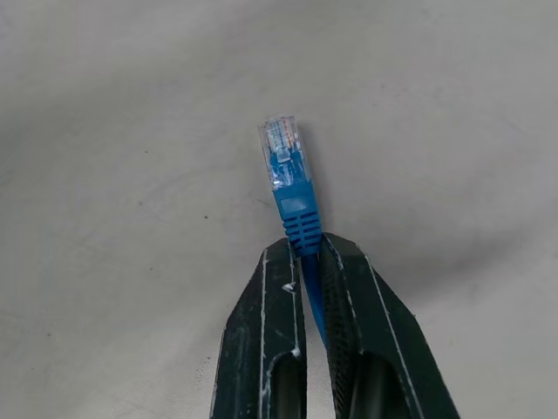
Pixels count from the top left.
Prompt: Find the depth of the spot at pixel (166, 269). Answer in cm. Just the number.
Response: 10.3

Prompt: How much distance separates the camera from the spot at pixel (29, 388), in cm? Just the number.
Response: 9.8

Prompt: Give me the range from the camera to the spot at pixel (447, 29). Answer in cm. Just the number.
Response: 11.4

